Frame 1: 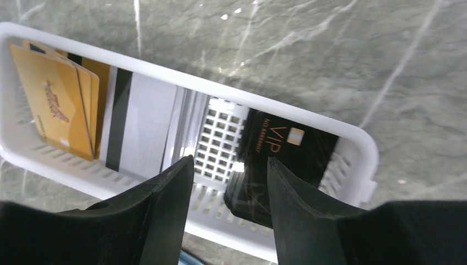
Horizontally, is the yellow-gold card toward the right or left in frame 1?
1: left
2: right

1

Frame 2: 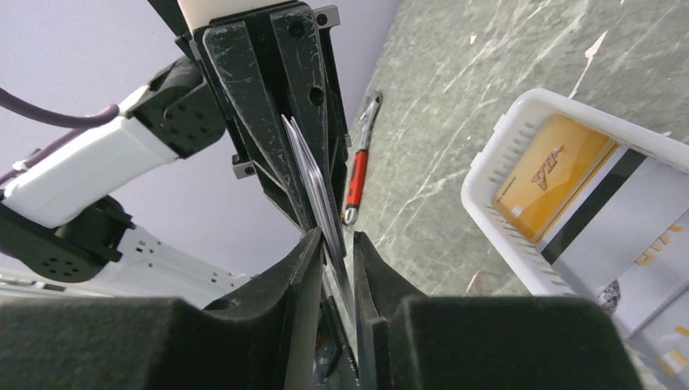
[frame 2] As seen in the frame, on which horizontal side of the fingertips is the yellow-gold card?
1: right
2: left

1

